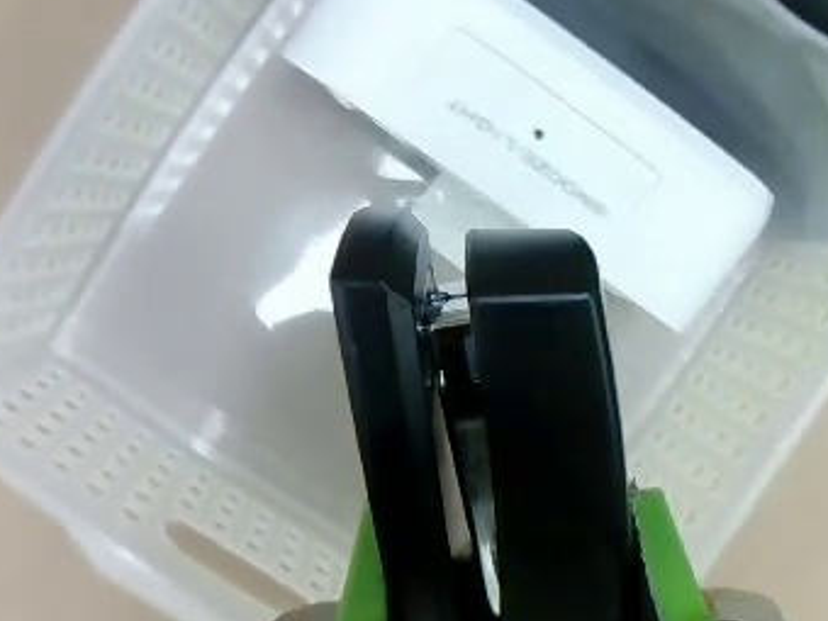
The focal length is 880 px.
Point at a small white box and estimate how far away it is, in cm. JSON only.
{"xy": [529, 152], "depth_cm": 21.9}
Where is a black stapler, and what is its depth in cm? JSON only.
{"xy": [480, 490], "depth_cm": 12.7}
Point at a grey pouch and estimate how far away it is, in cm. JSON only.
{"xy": [782, 88], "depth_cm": 21.7}
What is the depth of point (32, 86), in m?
0.276
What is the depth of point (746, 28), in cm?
20.5
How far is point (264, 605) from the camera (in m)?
0.233
